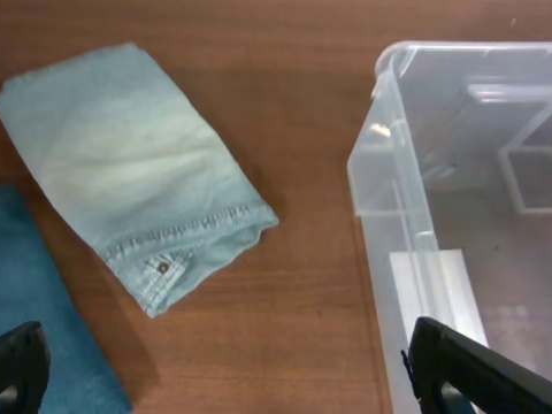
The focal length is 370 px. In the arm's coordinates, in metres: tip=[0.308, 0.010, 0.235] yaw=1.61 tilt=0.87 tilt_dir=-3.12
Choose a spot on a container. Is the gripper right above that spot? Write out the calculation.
Container: pixel (475, 159)
Spot straight below the gripper: (223, 363)
Gap right in the picture ≈ 0.264 m
Gap up in the picture ≈ 0.202 m
Picture right, in the arm's axes = (cos(yaw), sin(yaw)) = (cos(1.61), sin(1.61)) = (-0.039, 0.999)
Picture up, in the arm's axes = (-sin(yaw), cos(yaw)) = (-0.999, -0.039)
Move = gap right × picture right + gap up × picture up = 0.264 × (-0.039, 0.999) + 0.202 × (-0.999, -0.039) = (-0.212, 0.256) m
New position = tip + move = (0.308, 0.010) + (-0.212, 0.256) = (0.096, 0.266) m
Distance to move = √((-0.212)² + 0.256²) = 0.332 m
Lined up (within 0.02 m)? 0.332 ≥ 0.02, so no
